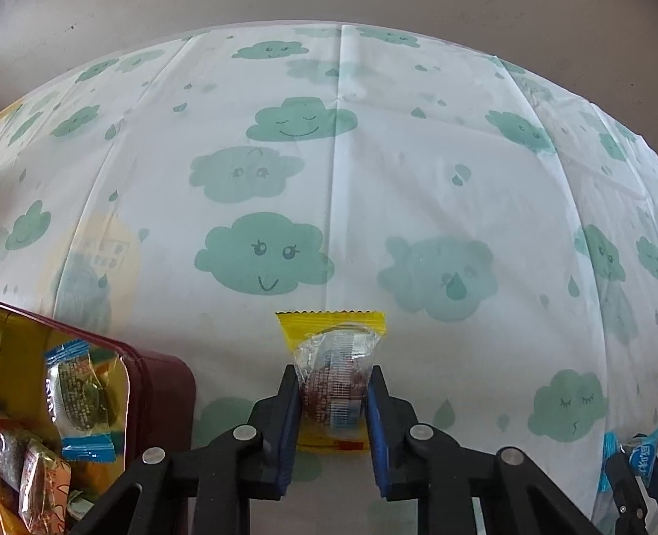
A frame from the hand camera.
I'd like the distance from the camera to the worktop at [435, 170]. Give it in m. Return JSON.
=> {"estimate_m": 0.172}
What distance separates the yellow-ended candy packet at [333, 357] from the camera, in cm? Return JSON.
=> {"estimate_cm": 10.1}
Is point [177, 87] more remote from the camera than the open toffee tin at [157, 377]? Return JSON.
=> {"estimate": true}
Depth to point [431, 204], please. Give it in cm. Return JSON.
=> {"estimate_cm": 16.2}
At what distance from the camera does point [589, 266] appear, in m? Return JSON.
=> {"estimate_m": 0.155}
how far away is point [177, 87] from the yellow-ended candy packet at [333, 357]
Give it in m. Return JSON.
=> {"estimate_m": 0.247}
